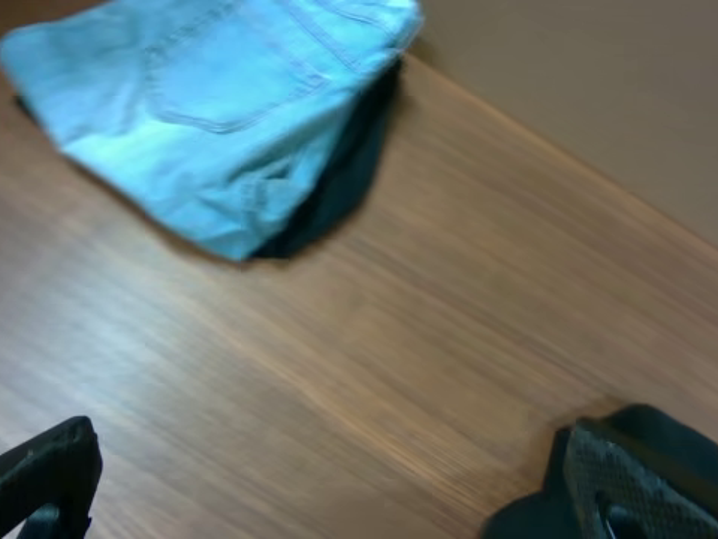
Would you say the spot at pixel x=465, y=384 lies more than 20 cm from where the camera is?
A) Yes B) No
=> A
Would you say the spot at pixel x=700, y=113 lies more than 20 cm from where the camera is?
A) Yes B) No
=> A
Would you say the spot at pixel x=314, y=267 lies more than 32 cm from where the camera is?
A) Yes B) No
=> A
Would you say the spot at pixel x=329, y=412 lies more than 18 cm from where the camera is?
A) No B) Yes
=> B
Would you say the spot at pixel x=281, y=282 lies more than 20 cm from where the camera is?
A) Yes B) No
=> A
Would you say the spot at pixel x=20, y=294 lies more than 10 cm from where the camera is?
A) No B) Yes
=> B
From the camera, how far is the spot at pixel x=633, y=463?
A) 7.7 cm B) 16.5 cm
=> A
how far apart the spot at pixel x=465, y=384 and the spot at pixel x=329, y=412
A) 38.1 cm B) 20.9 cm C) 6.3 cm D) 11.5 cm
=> D
